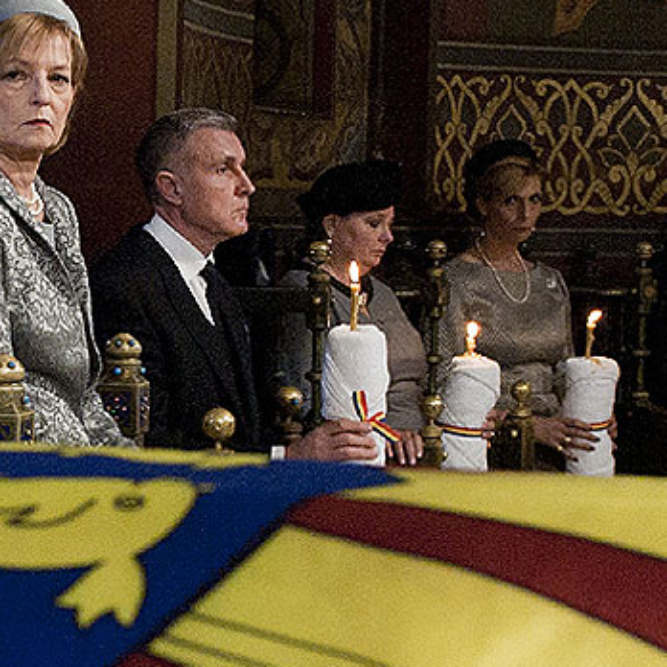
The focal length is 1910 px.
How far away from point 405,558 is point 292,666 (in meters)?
0.10

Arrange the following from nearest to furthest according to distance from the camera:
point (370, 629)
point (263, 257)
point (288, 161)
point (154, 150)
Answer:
point (370, 629) < point (154, 150) < point (263, 257) < point (288, 161)

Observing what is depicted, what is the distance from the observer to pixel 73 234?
9.43 feet

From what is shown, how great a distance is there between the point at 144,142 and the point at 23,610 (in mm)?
2588

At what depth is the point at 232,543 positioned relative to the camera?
1.16 metres

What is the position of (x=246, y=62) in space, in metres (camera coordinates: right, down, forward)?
(-0.24, -0.76, 5.29)

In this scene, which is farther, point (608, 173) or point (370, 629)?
point (608, 173)

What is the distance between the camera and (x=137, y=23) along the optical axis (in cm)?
457

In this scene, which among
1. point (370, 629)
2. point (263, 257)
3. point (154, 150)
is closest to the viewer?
point (370, 629)

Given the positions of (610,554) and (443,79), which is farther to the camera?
(443,79)

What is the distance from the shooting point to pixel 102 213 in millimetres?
4550

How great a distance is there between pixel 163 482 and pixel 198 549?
0.30ft

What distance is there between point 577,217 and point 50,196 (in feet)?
11.5

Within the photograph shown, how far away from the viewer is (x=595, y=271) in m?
6.08

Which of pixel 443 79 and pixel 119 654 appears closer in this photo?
pixel 119 654

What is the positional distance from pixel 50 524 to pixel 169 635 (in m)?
0.13

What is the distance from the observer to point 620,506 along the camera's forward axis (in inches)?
45.2

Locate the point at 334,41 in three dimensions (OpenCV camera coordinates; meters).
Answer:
(0.00, -0.92, 5.97)

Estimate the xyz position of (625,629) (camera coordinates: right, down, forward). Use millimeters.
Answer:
(162, 164, 1083)

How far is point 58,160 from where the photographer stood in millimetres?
4587

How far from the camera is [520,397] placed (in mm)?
3706

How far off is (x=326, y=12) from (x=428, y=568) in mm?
4976

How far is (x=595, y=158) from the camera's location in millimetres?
6190
